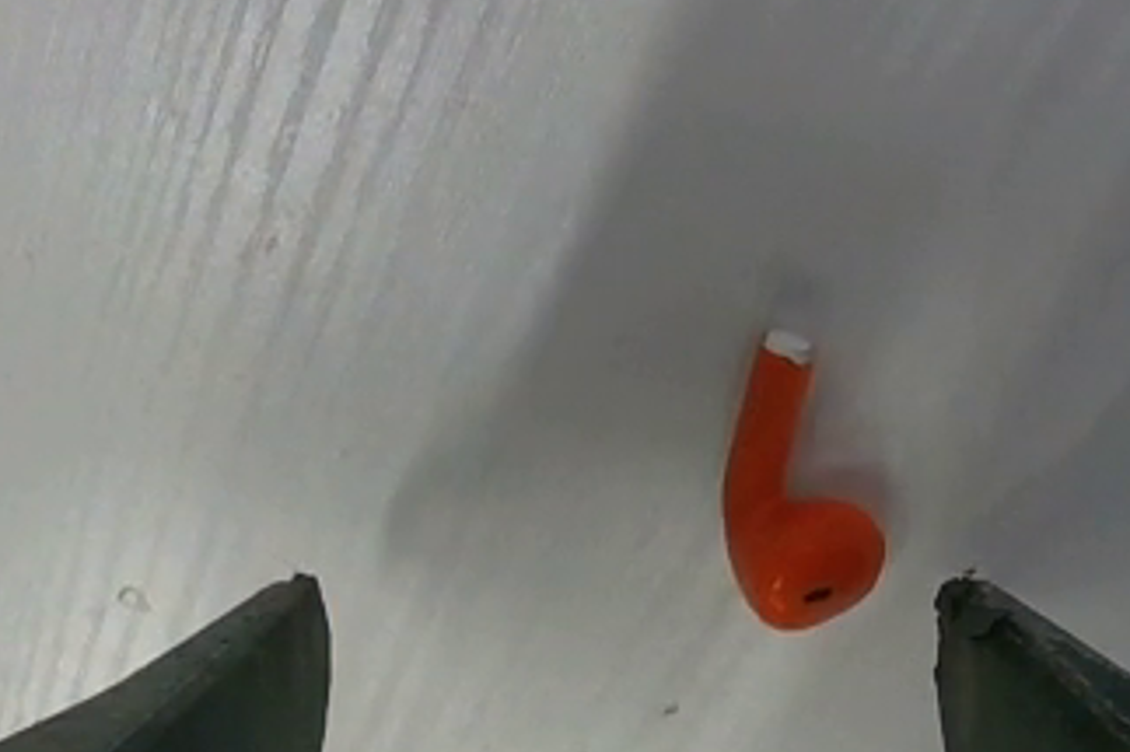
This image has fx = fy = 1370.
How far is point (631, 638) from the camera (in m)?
0.164
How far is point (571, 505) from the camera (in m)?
0.157
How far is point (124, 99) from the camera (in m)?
0.143
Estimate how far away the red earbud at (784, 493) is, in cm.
14.8
